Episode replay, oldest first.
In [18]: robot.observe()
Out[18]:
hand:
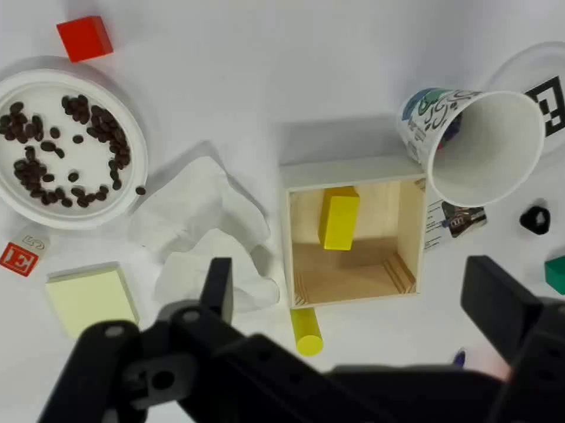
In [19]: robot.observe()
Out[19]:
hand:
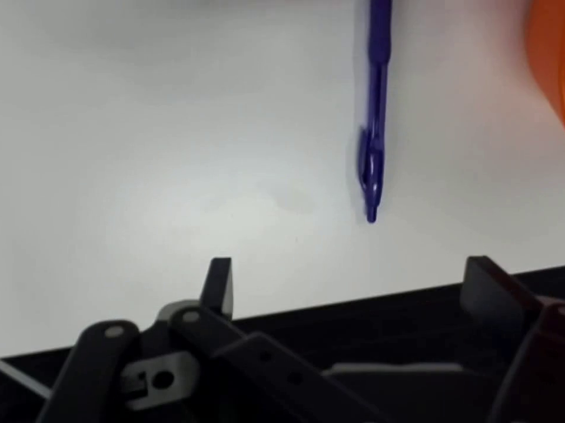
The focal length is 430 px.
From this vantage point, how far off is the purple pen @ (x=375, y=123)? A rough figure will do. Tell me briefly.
It's 247 mm away.
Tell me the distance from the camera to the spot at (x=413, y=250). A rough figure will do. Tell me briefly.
Estimated at 299 mm.
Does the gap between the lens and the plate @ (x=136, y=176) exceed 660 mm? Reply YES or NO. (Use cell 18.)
NO
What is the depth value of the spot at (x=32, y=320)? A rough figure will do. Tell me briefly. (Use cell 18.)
487 mm from the camera.
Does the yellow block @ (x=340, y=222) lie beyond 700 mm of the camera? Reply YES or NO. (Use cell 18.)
NO
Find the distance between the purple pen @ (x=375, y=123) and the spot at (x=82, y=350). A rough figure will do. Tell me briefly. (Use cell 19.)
Roughly 196 mm.
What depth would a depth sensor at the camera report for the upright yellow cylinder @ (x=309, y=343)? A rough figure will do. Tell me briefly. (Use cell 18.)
The upright yellow cylinder @ (x=309, y=343) sits about 459 mm away.
